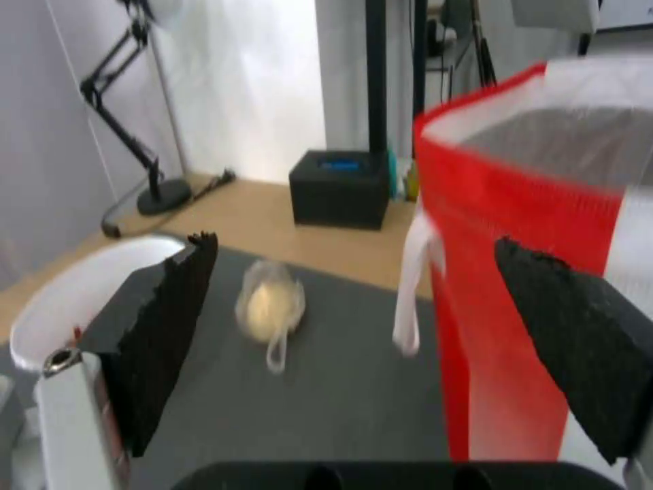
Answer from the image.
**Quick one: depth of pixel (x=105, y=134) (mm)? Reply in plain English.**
That's 1194 millimetres.

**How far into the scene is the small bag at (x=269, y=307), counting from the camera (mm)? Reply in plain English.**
I'd estimate 502 millimetres.

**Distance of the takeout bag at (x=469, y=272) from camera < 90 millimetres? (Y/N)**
N

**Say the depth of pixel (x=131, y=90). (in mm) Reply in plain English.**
1021 millimetres.

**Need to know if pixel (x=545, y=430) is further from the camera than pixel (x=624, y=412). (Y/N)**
Y

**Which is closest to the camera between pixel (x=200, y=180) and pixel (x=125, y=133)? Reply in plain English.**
Pixel (x=125, y=133) is the nearer one.

